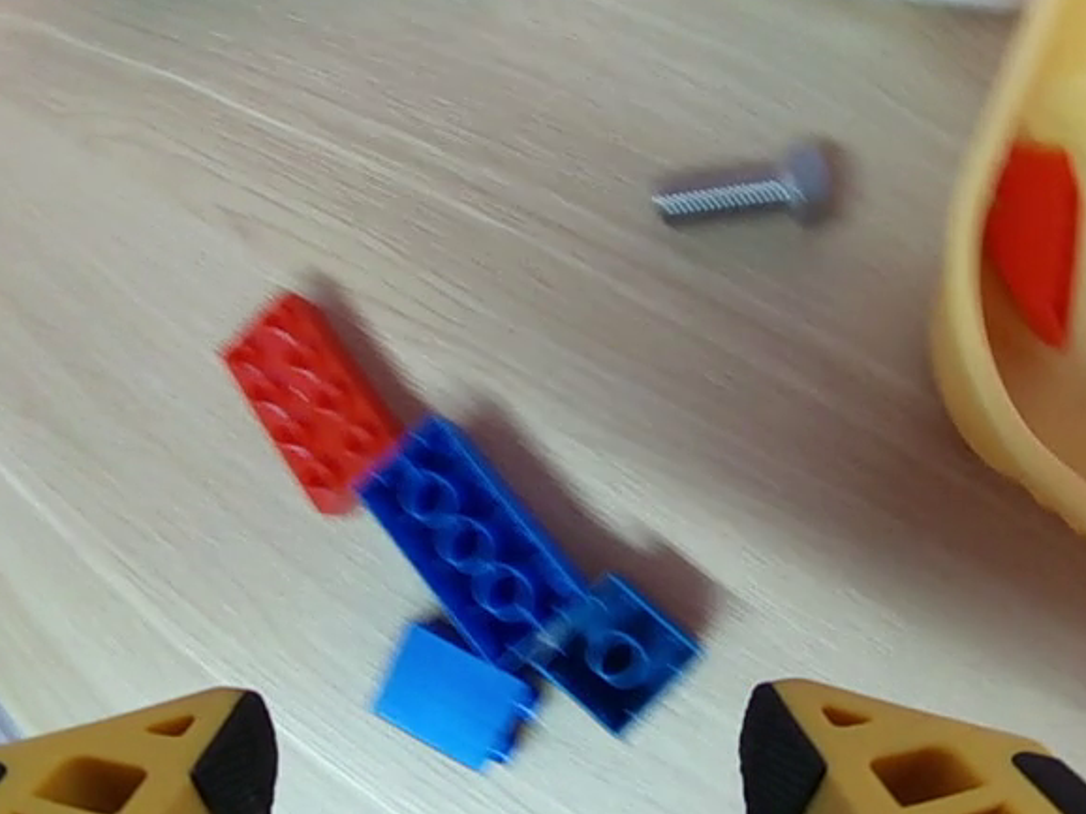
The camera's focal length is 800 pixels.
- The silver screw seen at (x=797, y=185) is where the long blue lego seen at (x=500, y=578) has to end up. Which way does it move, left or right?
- right
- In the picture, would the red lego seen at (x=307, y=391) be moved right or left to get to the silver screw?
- right
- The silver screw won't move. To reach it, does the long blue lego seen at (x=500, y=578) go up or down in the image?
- up
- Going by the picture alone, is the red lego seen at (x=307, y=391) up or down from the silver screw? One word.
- down
